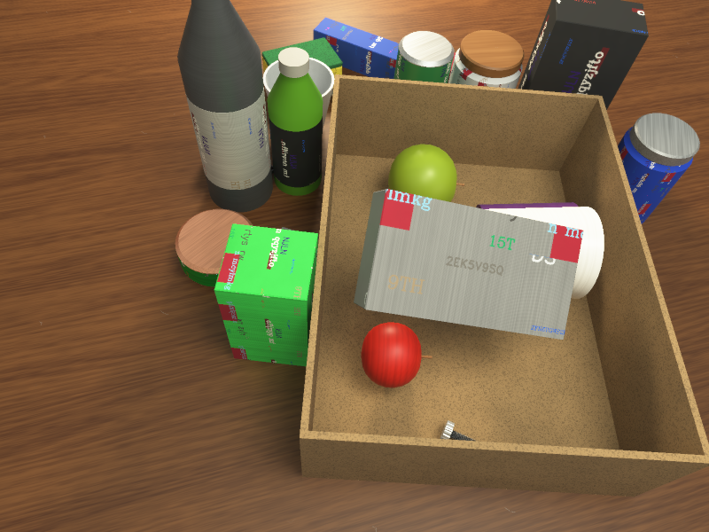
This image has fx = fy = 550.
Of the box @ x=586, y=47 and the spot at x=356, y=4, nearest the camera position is the box @ x=586, y=47.
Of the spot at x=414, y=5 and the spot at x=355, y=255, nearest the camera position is the spot at x=355, y=255.
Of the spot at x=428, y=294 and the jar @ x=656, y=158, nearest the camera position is the spot at x=428, y=294.
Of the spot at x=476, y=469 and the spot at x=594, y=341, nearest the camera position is the spot at x=476, y=469.
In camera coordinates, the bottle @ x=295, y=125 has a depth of 574mm.
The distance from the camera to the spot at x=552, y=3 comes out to 641mm.
